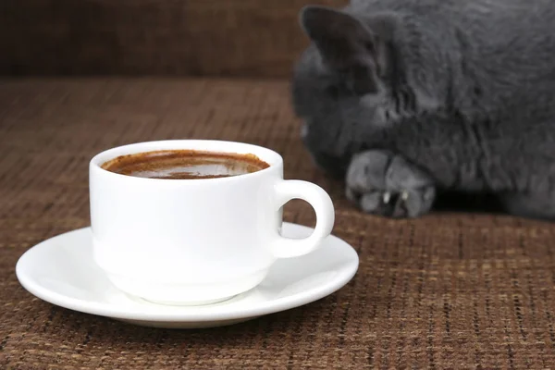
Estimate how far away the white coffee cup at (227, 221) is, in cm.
62.5
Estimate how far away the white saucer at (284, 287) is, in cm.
65.0
